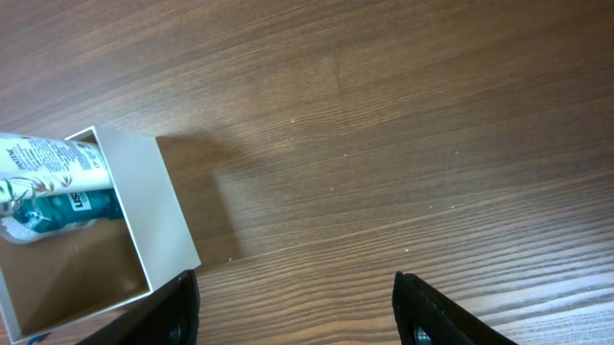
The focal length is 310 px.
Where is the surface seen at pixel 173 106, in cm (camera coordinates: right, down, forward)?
(-17.7, -8.8, 41.9)

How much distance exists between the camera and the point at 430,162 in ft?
1.207

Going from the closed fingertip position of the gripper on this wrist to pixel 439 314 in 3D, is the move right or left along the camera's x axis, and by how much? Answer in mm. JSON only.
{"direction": "right", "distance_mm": 30}

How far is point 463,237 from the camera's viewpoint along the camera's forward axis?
0.362 m

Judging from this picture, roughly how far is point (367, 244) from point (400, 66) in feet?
0.720

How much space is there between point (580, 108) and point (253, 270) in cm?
42.6

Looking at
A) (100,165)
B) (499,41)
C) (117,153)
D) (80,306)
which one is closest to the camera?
(100,165)

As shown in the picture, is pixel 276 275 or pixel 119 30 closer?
pixel 276 275

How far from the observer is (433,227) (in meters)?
0.367

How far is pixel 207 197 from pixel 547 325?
16.89 inches

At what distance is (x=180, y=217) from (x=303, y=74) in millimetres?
244

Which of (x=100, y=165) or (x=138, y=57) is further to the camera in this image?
(x=138, y=57)

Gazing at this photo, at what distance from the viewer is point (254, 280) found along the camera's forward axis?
1.310ft

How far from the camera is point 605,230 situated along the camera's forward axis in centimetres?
33.9

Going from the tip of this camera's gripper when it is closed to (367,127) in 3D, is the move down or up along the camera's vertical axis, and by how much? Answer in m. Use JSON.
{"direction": "up", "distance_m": 0.088}

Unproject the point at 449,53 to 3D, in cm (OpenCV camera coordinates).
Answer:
(17.2, -14.0, 36.6)

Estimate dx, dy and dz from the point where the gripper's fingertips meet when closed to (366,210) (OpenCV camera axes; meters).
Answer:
(0.075, 0.012, 0.284)

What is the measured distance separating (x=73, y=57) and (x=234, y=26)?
0.245 metres

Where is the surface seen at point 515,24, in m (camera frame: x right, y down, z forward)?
(0.244, -0.170, 0.355)

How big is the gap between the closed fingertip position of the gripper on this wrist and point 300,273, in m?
0.310

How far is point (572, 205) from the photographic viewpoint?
1.130ft

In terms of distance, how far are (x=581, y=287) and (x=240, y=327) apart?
403 millimetres

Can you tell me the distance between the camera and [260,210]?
39.9 centimetres

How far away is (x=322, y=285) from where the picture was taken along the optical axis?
386mm

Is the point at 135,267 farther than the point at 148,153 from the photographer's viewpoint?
Yes

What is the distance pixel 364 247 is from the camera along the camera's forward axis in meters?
0.379

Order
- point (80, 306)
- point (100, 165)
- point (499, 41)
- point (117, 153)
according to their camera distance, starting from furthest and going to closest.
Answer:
point (80, 306)
point (499, 41)
point (117, 153)
point (100, 165)
